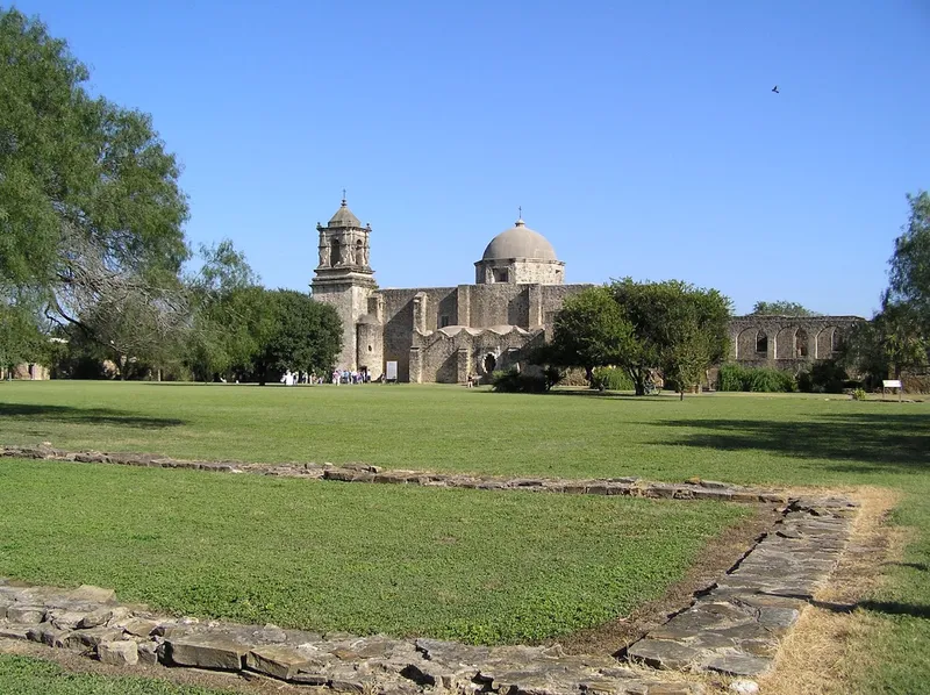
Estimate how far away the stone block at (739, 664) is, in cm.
451.6
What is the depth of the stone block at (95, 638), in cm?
499.6
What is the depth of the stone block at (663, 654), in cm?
462.1
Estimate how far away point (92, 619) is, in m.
5.172
